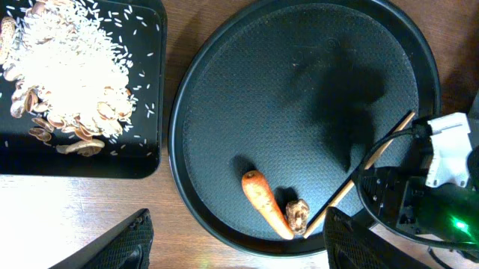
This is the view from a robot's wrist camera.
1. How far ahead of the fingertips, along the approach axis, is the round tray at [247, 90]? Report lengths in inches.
8.4
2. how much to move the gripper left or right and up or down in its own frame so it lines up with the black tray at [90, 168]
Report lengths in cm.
left by 16.6 and down by 7.9
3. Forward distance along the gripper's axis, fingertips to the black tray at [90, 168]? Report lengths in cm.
15.2
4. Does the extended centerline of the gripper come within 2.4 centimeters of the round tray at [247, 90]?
Yep
